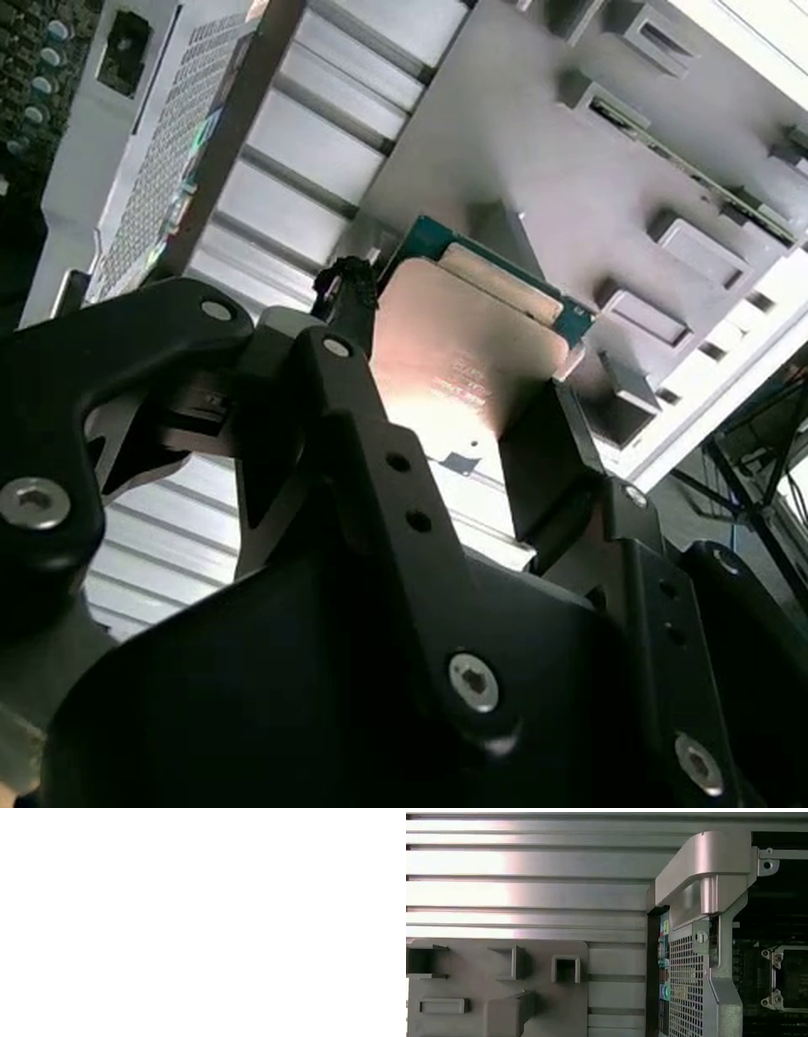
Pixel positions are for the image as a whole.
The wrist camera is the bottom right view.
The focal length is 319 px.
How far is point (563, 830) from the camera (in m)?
0.392
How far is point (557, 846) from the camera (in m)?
0.392
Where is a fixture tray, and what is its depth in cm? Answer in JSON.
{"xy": [495, 1012], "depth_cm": 24.1}
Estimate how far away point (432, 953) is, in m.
0.389
